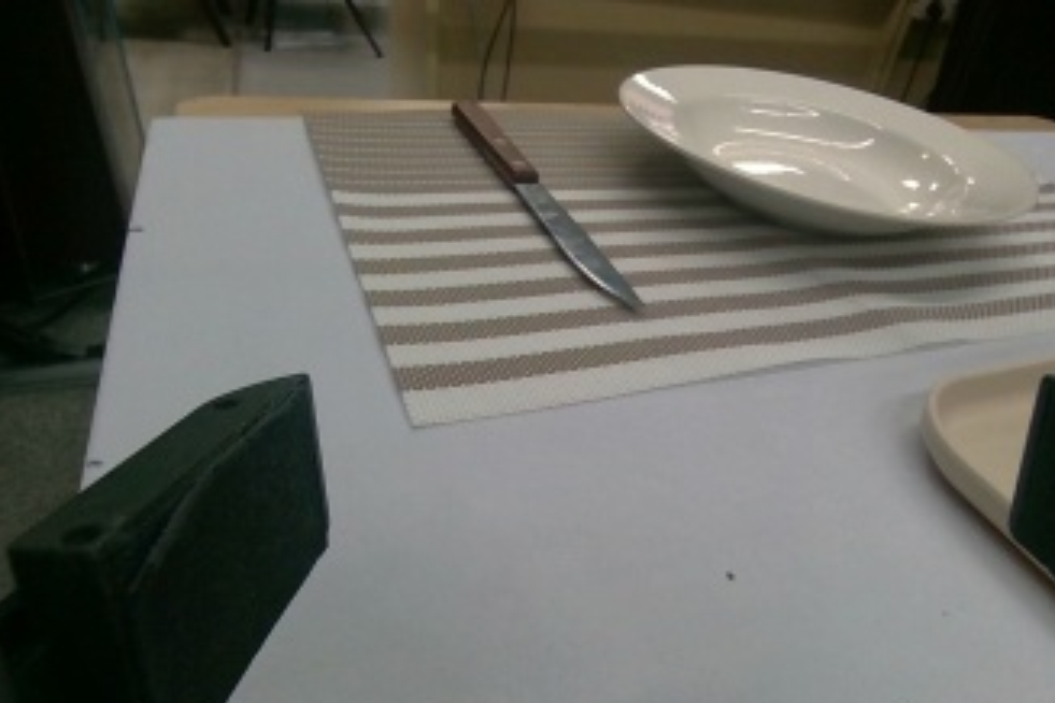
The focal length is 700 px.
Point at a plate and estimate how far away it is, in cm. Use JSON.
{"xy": [827, 156], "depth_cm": 40.5}
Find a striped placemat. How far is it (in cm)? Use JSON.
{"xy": [766, 298], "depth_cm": 28.0}
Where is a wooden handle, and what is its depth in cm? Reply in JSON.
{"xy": [475, 124], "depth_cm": 36.8}
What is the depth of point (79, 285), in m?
1.248
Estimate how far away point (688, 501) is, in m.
0.186
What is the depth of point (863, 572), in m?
0.175
